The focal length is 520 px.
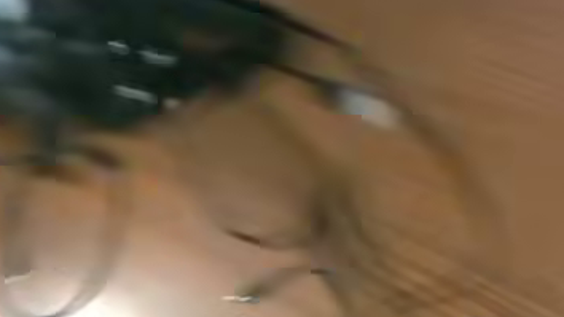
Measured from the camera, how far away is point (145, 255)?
0.535 meters

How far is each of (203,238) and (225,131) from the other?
111 mm

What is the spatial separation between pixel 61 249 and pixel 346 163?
1.209ft

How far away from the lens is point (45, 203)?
64.2 centimetres

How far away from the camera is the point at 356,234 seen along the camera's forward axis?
0.430 m

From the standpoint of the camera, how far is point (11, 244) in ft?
2.136

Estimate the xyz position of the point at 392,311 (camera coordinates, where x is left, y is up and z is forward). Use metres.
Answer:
(-0.085, -0.118, 0.397)

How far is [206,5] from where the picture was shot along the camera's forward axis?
188mm

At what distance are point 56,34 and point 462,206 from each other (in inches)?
12.48

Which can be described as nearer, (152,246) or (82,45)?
(82,45)

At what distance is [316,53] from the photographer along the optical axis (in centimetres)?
50.5

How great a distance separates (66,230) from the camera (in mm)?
608

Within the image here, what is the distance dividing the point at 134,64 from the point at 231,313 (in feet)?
1.089

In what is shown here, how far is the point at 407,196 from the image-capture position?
41.9 cm

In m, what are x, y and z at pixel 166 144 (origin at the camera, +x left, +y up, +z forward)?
(0.128, 0.015, 0.567)

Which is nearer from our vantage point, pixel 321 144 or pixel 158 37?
pixel 158 37

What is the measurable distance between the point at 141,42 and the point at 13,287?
0.571 metres

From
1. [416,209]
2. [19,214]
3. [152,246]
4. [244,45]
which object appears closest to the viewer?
[244,45]

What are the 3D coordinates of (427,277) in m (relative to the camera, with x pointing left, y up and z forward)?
(-0.110, -0.091, 0.392)

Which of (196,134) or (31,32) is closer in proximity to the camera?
(31,32)

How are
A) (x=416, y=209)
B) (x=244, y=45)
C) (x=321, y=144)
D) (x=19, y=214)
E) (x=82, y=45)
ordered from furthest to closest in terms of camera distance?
(x=19, y=214) > (x=321, y=144) > (x=416, y=209) > (x=244, y=45) > (x=82, y=45)

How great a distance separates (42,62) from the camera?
0.580 feet

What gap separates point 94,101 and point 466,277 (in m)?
0.302
